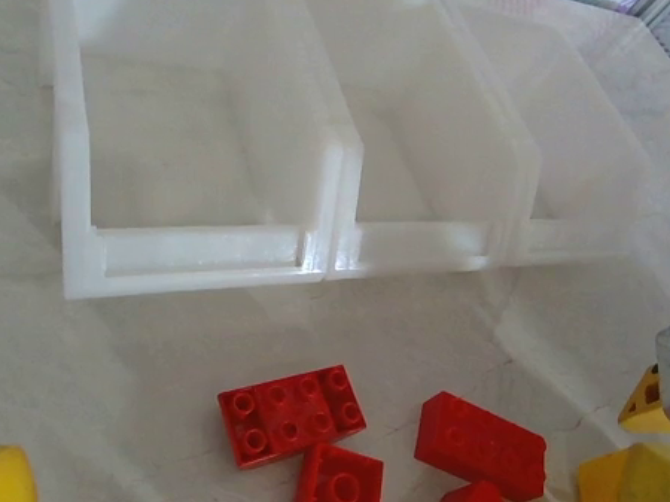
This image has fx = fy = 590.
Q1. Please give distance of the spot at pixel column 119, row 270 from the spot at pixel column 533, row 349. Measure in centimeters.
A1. 25.3 centimeters

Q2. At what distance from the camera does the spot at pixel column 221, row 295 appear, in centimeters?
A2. 29.3 centimeters

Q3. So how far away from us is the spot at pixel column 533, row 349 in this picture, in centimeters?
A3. 36.5 centimeters

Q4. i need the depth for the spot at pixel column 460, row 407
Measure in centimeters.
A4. 29.1 centimeters

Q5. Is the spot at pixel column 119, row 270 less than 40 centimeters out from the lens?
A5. yes

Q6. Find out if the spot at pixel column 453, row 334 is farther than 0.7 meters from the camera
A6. no

